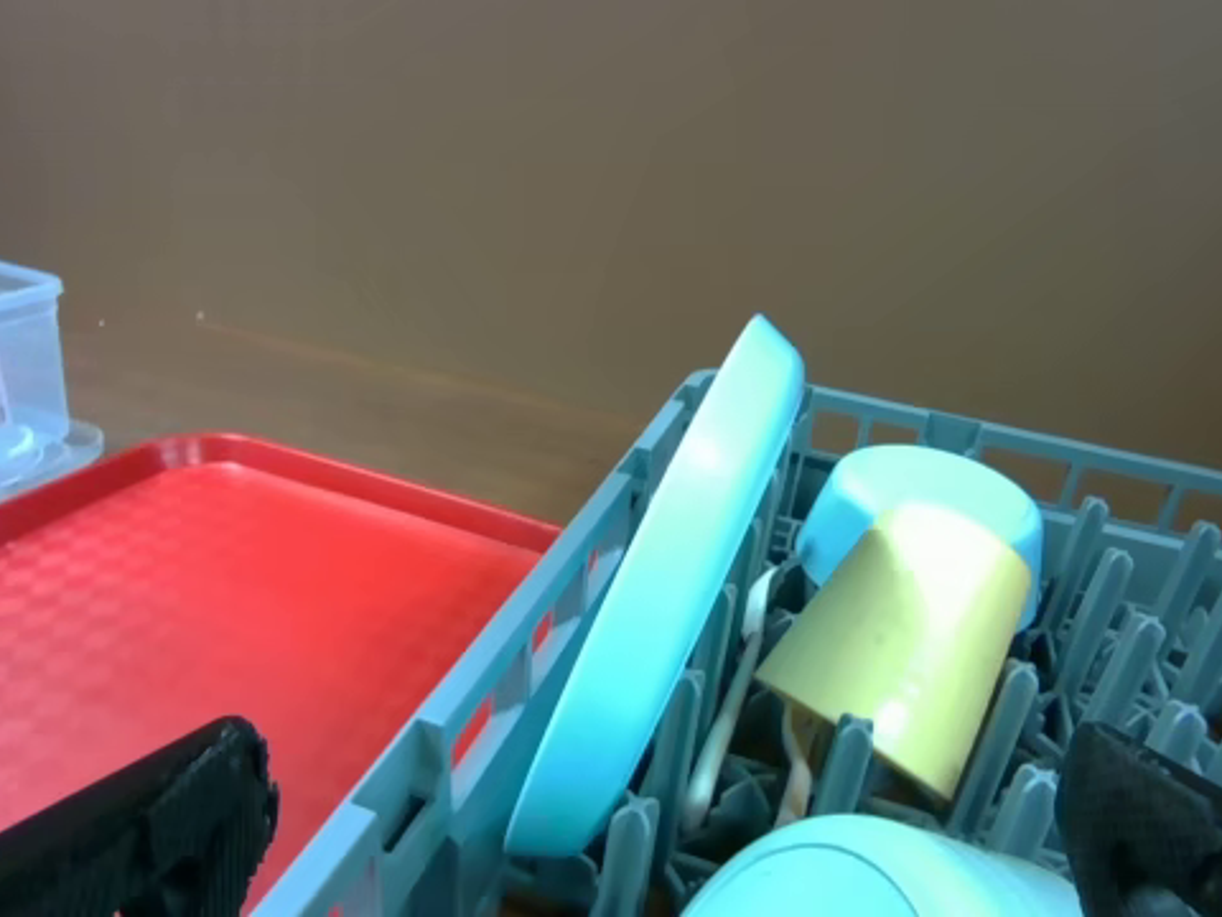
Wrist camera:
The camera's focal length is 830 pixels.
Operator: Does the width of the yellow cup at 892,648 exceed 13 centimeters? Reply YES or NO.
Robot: NO
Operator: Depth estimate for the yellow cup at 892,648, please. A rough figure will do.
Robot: Around 26 centimeters.
